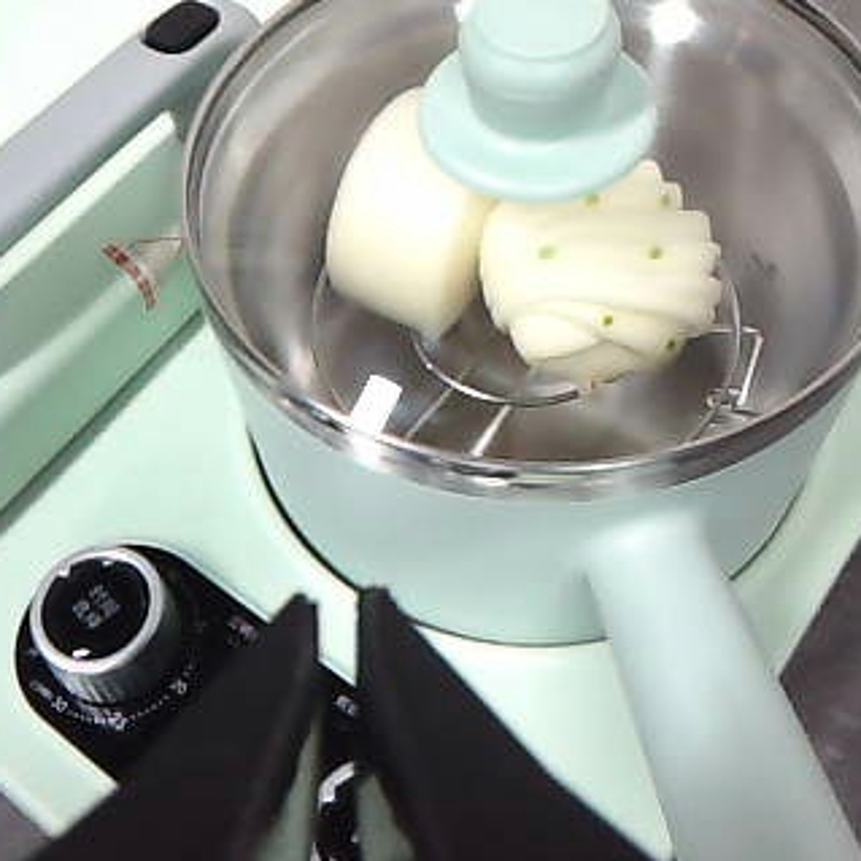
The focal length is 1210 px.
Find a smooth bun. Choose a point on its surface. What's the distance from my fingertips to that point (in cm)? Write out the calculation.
Where the fingertips would meet: at (341, 633), depth ≈ 12.3 cm
Smooth bun: at (406, 219), depth ≈ 29.2 cm
Ahead = object depth − fingertip depth = 29.2 − 12.3 = 16.9 cm
Right of the fingertips ≈ 1.7 cm
Down from the fingertips ≈ -5.9 cm
Straight-line distance = √(ahead² + right² + down²) = √(16.9² + 1.7² + (-5.9)²) = 18.0 cm
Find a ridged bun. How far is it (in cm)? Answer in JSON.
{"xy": [605, 282], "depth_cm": 27.1}
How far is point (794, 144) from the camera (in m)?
0.277
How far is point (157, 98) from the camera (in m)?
0.321
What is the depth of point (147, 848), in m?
0.076
